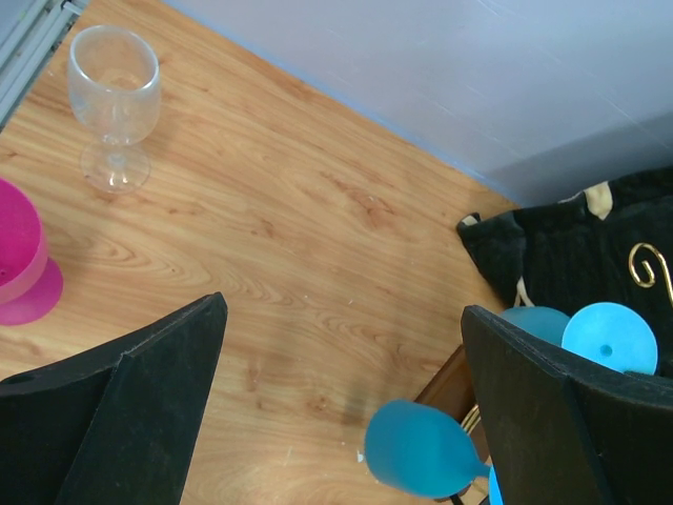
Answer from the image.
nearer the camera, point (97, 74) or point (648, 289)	Point (97, 74).
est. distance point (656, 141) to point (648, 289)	240mm.
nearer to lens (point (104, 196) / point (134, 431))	Point (134, 431).
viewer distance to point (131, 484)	87mm.
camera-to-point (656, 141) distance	592mm.
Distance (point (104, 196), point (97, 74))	159mm.
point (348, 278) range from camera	559mm.
